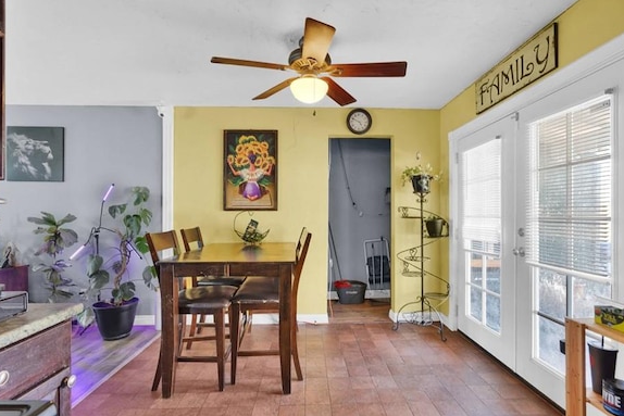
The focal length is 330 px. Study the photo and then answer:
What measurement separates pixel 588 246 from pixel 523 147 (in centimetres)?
82

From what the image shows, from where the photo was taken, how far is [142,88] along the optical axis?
3.13 metres

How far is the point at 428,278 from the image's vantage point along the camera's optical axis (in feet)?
11.8

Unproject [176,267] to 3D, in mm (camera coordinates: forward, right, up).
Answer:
(2068, -843, -374)

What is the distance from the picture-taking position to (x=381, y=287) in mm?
4681

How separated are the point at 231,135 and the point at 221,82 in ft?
2.34

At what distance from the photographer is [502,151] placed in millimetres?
2497

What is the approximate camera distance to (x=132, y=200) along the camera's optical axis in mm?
3531

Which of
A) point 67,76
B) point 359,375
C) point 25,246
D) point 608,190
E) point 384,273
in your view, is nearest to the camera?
point 608,190

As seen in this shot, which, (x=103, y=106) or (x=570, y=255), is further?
(x=103, y=106)

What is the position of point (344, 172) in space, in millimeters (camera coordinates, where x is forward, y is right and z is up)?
(4739, 461, 511)

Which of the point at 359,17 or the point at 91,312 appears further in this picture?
the point at 91,312

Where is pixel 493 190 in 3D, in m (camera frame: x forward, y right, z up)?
(2.68, 1.48, 0.14)

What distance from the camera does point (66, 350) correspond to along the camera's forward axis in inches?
40.9

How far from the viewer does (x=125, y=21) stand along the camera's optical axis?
206cm

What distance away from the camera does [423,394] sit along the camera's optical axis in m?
2.14

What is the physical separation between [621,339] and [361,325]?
98.7 inches

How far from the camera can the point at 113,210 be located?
127 inches

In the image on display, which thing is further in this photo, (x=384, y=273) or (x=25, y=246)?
(x=384, y=273)

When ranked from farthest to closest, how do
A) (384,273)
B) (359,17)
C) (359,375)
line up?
(384,273), (359,375), (359,17)

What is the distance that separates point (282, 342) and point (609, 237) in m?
1.90

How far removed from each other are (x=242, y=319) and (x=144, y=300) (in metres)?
1.19

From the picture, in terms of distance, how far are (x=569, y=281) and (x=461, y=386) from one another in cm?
99
